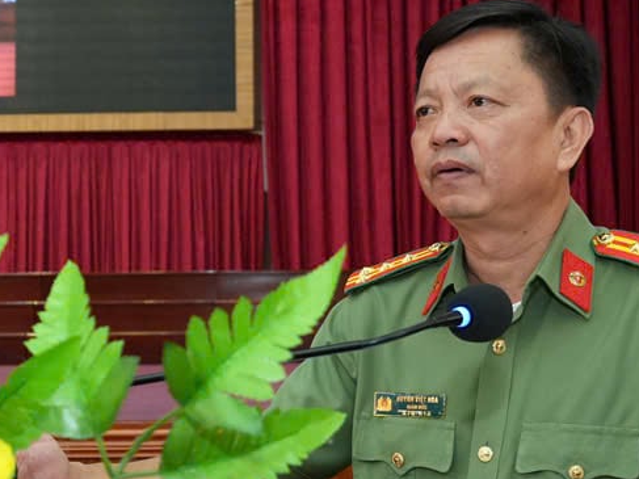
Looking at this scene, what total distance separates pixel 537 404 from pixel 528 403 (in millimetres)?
11

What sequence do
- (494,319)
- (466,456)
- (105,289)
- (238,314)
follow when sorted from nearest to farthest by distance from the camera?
1. (238,314)
2. (494,319)
3. (466,456)
4. (105,289)

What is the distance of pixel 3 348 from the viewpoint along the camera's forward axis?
4517mm

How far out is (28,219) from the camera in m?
5.84

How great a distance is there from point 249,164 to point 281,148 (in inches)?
7.4

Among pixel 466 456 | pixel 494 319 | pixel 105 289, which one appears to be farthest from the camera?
pixel 105 289

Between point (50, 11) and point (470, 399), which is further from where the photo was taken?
point (50, 11)

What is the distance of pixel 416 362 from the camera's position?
4.66 feet

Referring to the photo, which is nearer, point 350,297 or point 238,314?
point 238,314

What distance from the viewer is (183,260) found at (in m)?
5.76

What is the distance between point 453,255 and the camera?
1.51 m

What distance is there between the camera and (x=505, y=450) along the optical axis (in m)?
1.33

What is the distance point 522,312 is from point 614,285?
118 millimetres

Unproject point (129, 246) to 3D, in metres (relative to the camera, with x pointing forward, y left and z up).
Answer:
(5.79, 0.95, -0.03)

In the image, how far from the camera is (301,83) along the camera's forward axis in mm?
5744

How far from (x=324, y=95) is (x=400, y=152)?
48 centimetres

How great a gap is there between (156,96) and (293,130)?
0.69 m

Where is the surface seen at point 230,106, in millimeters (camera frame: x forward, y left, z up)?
(5659, 436, 650)

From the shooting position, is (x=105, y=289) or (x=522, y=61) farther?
(x=105, y=289)

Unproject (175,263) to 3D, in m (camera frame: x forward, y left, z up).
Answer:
(5.77, 0.72, -0.12)

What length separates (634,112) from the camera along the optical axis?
5502 millimetres

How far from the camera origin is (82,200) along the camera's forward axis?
581cm

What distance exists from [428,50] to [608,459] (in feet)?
1.88
